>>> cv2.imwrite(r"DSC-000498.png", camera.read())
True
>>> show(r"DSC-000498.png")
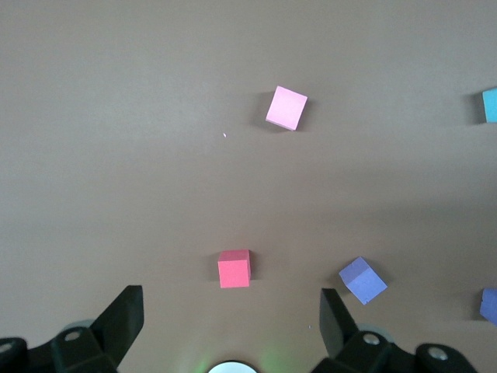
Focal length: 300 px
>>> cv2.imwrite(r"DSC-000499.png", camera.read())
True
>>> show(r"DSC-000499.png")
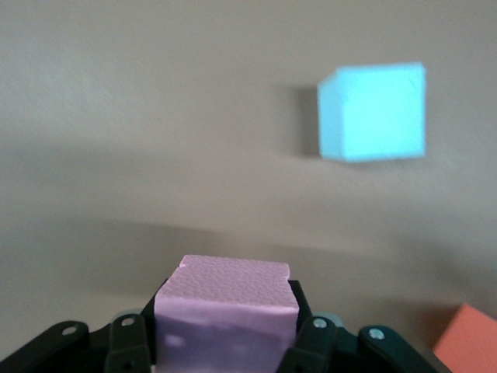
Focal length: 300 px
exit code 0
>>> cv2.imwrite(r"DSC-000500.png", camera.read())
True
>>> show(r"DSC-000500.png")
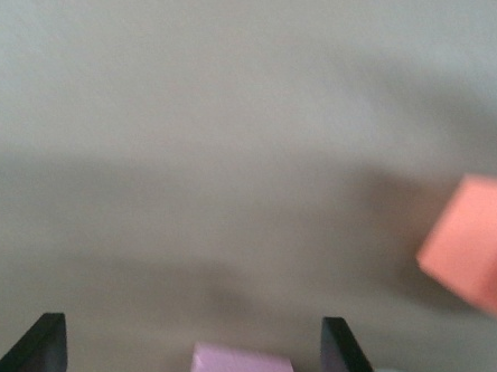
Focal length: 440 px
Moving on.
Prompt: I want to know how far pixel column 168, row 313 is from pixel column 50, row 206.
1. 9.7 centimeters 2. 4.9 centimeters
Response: 1

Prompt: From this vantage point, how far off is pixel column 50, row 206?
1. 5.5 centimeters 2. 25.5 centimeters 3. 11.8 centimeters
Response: 2

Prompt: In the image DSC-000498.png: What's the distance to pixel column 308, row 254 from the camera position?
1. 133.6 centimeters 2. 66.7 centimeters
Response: 2

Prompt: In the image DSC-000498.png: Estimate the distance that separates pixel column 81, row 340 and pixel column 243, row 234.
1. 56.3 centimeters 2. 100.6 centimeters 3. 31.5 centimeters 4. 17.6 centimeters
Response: 1

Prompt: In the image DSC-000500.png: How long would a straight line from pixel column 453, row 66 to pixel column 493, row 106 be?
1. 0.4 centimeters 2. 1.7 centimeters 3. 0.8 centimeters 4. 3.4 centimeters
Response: 4

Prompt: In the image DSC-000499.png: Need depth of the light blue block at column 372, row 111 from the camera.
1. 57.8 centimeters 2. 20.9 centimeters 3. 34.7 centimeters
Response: 2

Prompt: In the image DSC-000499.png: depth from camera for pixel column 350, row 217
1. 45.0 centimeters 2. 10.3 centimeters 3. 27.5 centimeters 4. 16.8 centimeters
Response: 3

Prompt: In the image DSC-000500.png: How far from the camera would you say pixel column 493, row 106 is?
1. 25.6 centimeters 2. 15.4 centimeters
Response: 1

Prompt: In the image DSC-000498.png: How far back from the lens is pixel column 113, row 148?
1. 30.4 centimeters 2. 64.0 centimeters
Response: 2

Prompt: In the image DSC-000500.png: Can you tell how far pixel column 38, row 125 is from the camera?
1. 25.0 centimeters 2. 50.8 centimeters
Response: 1

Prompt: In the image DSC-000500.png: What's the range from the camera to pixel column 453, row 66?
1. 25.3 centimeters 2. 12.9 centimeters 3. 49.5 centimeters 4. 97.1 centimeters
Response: 1

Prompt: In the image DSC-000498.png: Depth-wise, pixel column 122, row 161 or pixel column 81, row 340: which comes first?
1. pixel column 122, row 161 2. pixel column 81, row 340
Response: 2

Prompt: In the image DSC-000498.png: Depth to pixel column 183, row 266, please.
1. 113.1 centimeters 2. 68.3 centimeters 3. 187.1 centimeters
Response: 2

